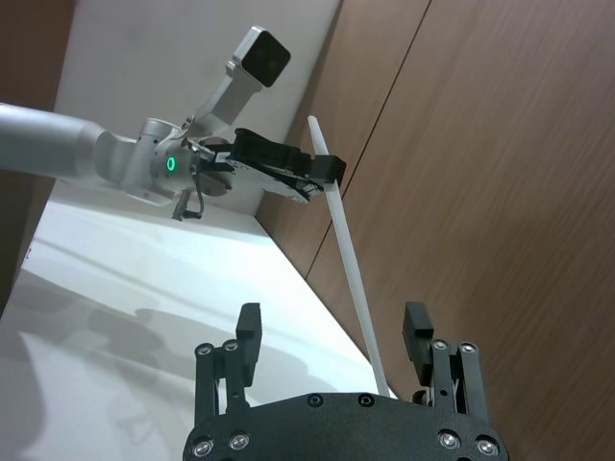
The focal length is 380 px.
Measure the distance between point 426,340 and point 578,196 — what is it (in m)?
0.38

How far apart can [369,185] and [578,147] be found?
0.35m

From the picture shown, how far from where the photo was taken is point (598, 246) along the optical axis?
39.6 centimetres

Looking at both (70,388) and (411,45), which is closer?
(70,388)

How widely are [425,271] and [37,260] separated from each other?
0.57m

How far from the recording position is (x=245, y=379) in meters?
0.15

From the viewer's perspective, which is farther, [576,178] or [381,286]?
[381,286]

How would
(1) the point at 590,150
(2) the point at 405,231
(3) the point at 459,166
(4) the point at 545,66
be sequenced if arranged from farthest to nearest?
(2) the point at 405,231
(3) the point at 459,166
(4) the point at 545,66
(1) the point at 590,150

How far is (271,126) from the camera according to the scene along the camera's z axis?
1.03m

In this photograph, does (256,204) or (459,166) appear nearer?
(459,166)

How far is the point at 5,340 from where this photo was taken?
39.6cm

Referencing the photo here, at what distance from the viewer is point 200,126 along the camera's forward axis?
38.8 cm

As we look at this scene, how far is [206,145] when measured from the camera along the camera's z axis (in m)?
0.33

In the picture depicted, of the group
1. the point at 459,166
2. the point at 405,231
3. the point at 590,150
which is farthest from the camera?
the point at 405,231

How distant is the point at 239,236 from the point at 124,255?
1.066ft

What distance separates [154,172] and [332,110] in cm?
57.7

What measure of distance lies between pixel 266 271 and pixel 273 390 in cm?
34.8

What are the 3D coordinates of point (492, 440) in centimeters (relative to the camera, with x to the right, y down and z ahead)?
(5.1, 5.8, 10.3)

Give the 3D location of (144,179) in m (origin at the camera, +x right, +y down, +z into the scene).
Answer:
(-0.175, -0.055, 0.400)

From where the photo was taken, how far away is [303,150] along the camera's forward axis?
0.97m

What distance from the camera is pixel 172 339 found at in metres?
0.49

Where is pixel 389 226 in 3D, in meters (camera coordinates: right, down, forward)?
(0.141, -0.008, 0.662)

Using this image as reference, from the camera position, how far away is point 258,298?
0.68 meters
